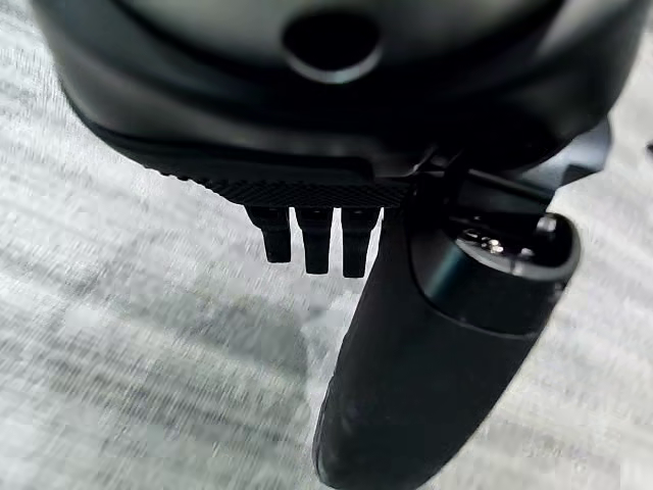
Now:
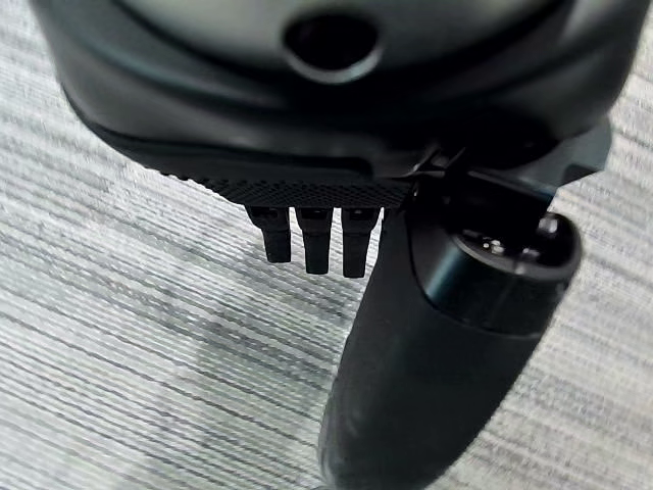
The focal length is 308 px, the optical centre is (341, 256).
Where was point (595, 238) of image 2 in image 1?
hidden
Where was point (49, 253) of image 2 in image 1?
out of view
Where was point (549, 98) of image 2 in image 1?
on the gripper
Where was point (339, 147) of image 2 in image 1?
on the gripper
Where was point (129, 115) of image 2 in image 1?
on the gripper
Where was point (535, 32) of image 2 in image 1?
on the gripper
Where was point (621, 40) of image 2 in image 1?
on the gripper
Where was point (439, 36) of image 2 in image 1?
on the gripper
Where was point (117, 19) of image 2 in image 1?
on the gripper
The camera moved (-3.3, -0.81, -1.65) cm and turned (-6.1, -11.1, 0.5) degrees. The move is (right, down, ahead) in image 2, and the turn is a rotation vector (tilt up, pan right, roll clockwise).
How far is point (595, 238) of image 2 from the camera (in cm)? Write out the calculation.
In image 1: hidden, so can't triangulate
Depth ≈ 28.0 cm
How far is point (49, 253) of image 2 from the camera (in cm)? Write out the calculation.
In image 1: out of view, so can't triangulate
Depth ≈ 20.9 cm
